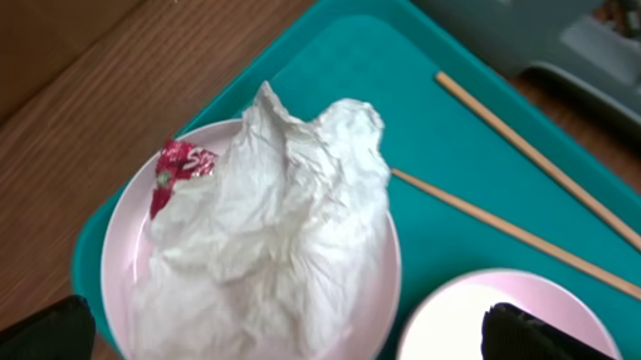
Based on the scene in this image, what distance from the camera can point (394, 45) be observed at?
30.2 centimetres

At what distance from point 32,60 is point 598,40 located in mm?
361

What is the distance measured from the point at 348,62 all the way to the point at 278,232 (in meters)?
0.140

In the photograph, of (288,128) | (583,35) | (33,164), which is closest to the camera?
(288,128)

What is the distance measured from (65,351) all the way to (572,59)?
293 millimetres

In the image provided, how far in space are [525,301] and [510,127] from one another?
121 mm

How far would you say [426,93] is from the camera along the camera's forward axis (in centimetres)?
29.8

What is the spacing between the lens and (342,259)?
23.5 cm

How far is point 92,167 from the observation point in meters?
0.282

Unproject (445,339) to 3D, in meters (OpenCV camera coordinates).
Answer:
(0.078, 0.100, 0.264)

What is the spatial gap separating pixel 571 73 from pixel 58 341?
0.300 meters

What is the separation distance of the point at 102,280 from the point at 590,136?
343 mm

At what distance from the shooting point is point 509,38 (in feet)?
0.901

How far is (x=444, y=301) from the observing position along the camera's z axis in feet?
0.776

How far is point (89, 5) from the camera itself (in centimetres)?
26.9

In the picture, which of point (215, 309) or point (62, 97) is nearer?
point (215, 309)

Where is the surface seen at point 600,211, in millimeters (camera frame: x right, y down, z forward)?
(185, 21, 284)

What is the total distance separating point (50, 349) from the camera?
0.075 metres

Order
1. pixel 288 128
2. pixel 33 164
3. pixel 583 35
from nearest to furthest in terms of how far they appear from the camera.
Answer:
pixel 288 128, pixel 583 35, pixel 33 164

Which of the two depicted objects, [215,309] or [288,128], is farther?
[215,309]

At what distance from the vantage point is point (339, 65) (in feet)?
0.979

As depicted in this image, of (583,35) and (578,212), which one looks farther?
(578,212)

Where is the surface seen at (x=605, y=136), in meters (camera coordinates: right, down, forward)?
(0.200, -0.031, 0.301)
